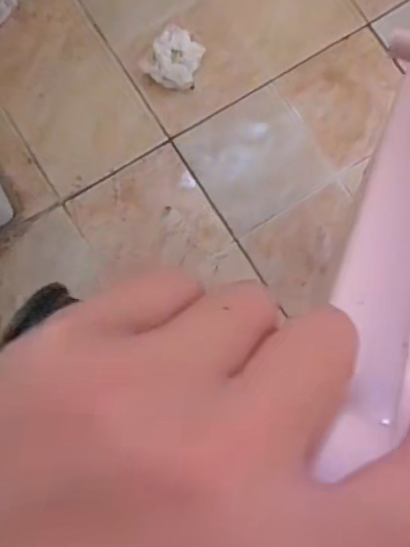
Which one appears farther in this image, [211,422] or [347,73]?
[347,73]

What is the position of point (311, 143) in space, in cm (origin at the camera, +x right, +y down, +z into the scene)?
(13.4, -16.3, 62.4)

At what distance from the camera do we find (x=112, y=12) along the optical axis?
26.32 inches

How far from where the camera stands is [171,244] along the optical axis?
62.0 cm

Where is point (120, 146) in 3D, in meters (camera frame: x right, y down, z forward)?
(-0.099, -0.156, 0.643)

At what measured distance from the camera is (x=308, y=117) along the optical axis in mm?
627

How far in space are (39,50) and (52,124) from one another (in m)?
0.105

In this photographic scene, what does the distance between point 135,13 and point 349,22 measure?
27.4 cm

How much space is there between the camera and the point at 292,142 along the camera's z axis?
0.628 m

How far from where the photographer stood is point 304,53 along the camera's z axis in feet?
2.083

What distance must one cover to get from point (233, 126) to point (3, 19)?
320mm

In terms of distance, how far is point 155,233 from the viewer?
2.051 ft

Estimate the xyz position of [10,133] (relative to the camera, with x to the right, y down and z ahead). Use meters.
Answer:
(-0.230, -0.171, 0.657)

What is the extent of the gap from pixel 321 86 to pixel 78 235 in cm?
35.1

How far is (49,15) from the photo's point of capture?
0.683m

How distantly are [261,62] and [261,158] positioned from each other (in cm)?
12.4

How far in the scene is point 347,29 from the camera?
63.1cm

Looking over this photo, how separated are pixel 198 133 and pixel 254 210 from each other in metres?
0.118

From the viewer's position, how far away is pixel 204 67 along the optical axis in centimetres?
64.0

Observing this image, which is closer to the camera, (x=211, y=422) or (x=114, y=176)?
(x=211, y=422)
